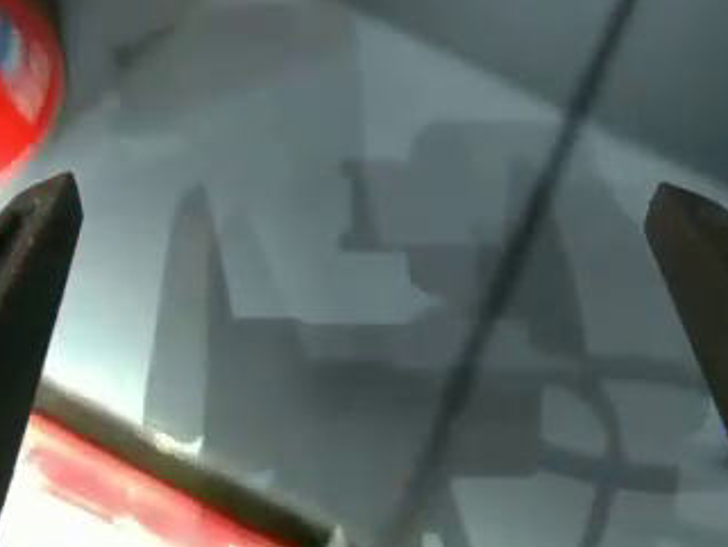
Find the distance between point (515, 253) and the camera.
20.5 centimetres
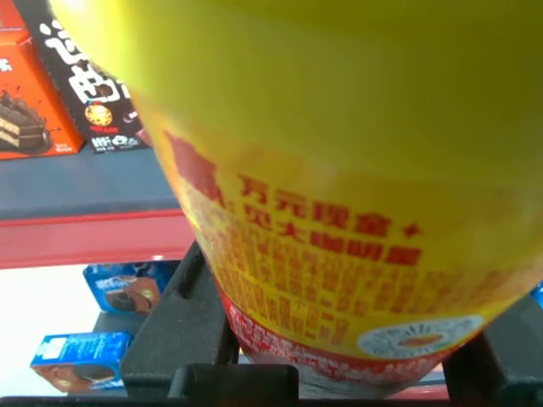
Find the distance between point (58, 117) and the camera.
32.4 centimetres
